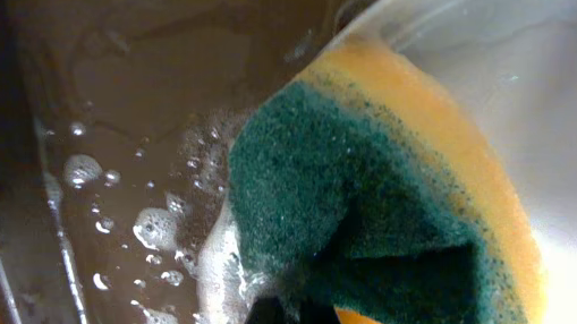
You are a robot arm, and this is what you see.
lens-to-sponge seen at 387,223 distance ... 8.6 centimetres
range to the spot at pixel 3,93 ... 9.6 centimetres
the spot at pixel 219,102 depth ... 9.7 centimetres
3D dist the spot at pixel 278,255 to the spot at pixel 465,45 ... 7.1 centimetres
